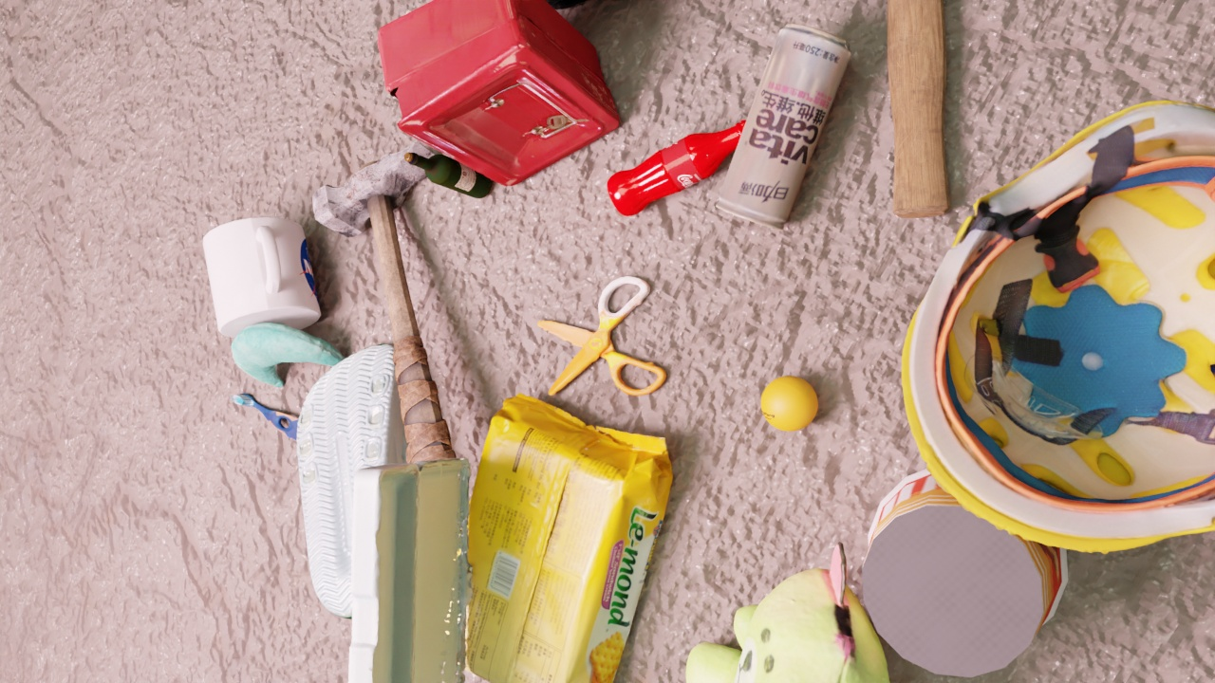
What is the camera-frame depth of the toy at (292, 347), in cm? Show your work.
Edges: (238, 333), (335, 364)
Actual size parallel to the image plane ≈ 9.6 cm
Apparent size = sqrt((335 - 238)^2 + (364 - 333)^2) = 102 px
Focal length ≈ 870 px
Distance = focal length * actual size / apparent size = 870 * 9.6 / 102 = 81.9 cm
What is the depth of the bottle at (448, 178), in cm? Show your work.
Edges: (405, 153), (490, 192)
Actual size parallel to the image plane ≈ 7.8 cm
Apparent size = sqrt((490 - 405)^2 + (192 - 153)^2) = 94 px
Distance = focal length * actual size / apparent size = 870 * 7.8 / 94 = 72.2 cm
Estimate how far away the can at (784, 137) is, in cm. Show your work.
Edges: (818, 29), (748, 219)
Actual size parallel to the image plane ≈ 14.5 cm
Apparent size = sqrt((818 - 748)^2 + (219 - 29)^2) = 202 px
Distance = focal length * actual size / apparent size = 870 * 14.5 / 202 = 62.5 cm
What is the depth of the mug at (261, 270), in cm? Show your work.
Edges: (254, 217), (273, 323)
Actual size parallel to the image plane ≈ 10.1 cm
Apparent size = sqrt((273 - 254)^2 + (323 - 217)^2) = 108 px
Distance = focal length * actual size / apparent size = 870 * 10.1 / 108 = 81.4 cm
